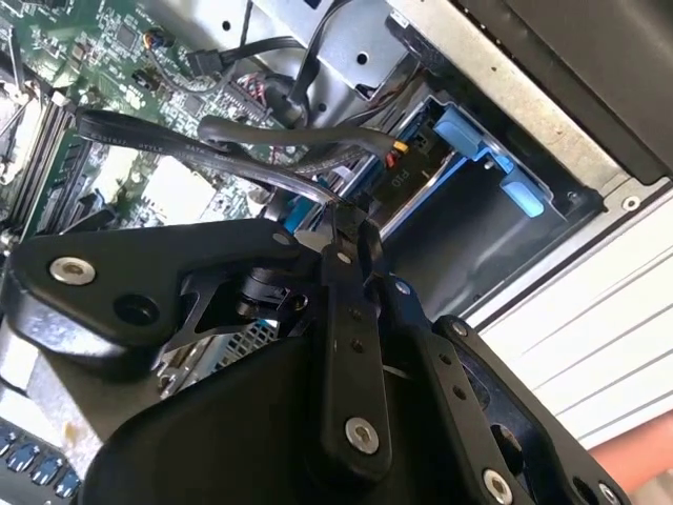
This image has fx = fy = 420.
what's the real distance the surface at (585,20) to the surface at (372,428)
Use cm. -> about 12 cm
Distance of the surface at (585,20) from the lens in cm? -> about 11 cm
distance from camera to the surface at (409,384) in cm? -> about 9 cm
I'd like the distance from the camera to the surface at (372,428). Use cm. -> about 7 cm
